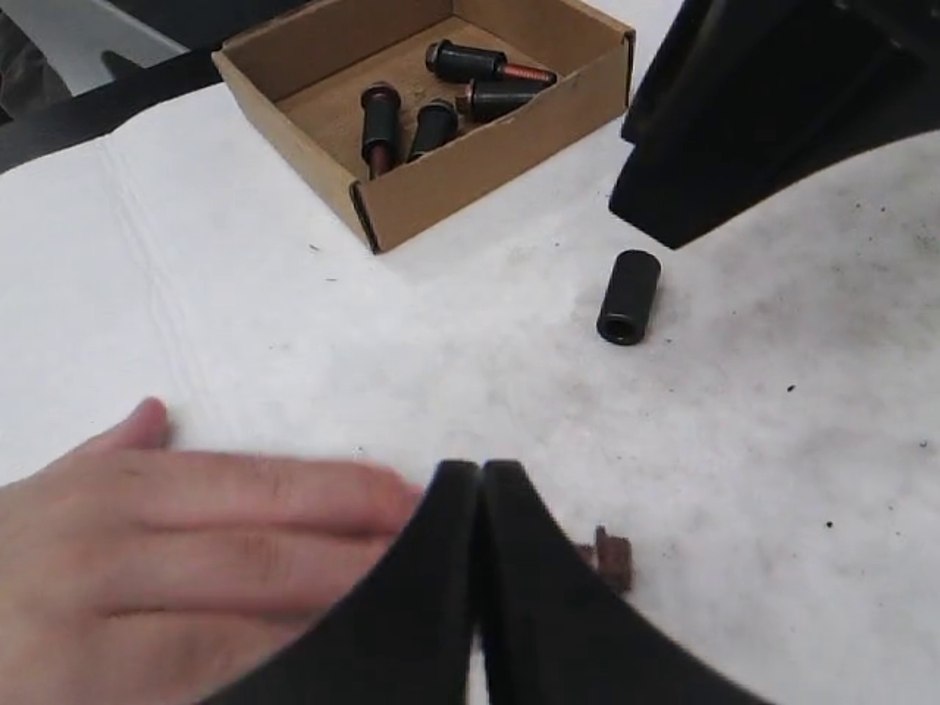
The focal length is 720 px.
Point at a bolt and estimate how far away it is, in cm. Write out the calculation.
Location: (379, 102)
Endpoints: (363, 130), (400, 130)
Size in pixels = 400 - 363 = 37 px
Actual size ≈ 1.8 cm
Depth = focal length · actual size / size in pixels = 720 · 1.8 / 37 = 35.0 cm
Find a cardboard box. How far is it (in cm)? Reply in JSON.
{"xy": [298, 72], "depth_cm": 41.1}
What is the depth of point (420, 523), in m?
0.093
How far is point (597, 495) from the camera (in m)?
0.231
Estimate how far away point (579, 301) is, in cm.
28.4
